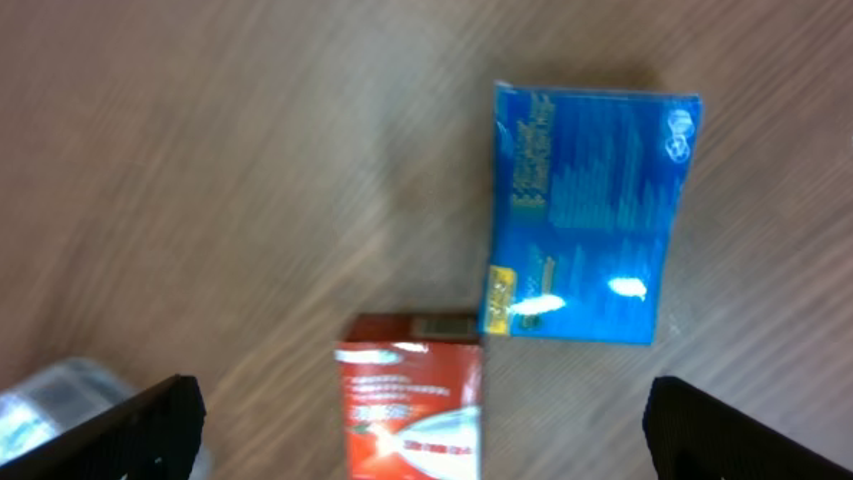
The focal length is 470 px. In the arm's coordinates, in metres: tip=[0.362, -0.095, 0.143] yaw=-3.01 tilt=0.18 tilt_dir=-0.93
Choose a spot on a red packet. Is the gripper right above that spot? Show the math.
Red packet: pixel (407, 354)
Where the gripper would land: (445, 220)
Offset right in the picture: about -0.016 m
Offset up in the picture: about -0.060 m
Picture right, in the arm's axes = (cos(yaw), sin(yaw)) = (cos(-3.01), sin(-3.01)) = (-0.991, -0.131)
Picture up, in the arm's axes = (-sin(yaw), cos(yaw)) = (0.131, -0.991)
Move = offset right * picture right + offset up * picture up = -0.016 * (-0.991, -0.131) + (-0.060) * (0.131, -0.991) = (0.008, 0.062) m
New position = tip + move = (0.362, -0.095) + (0.008, 0.062) = (0.370, -0.033) m
Distance to move = sqrt(0.008^2 + 0.062^2) = 0.063 m
Lined up (within 0.02 m)? 0.063 >= 0.02, so no
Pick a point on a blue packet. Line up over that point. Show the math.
Blue packet: pixel (591, 145)
Where the gripper would land: (445, 220)
Offset right in the picture: about 0.061 m
Offset up in the picture: about 0.042 m
Picture right, in the arm's axes = (cos(yaw), sin(yaw)) = (cos(-3.01), sin(-3.01)) = (-0.991, -0.131)
Picture up, in the arm's axes = (-sin(yaw), cos(yaw)) = (0.131, -0.991)
Move = offset right * picture right + offset up * picture up = 0.061 * (-0.991, -0.131) + 0.042 * (0.131, -0.991) = (-0.055, -0.050) m
New position = tip + move = (0.362, -0.095) + (-0.055, -0.050) = (0.307, -0.145) m
Distance to move = sqrt((-0.055)^2 + (-0.050)^2) = 0.074 m
Lined up to begin with (within 0.02 m)? 0.074 >= 0.02, so no
